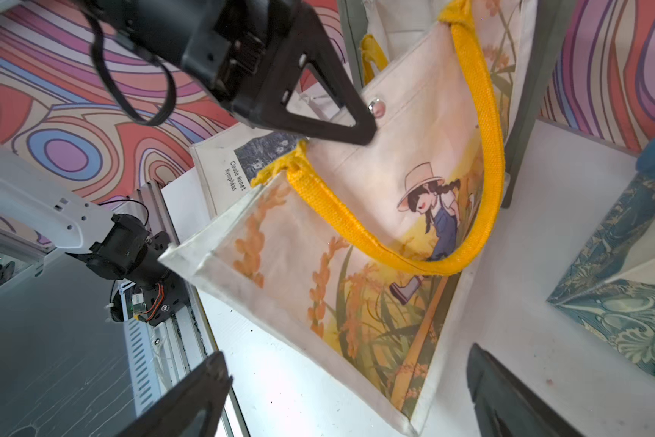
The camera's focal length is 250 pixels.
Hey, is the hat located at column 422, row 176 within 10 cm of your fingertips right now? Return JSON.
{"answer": false}

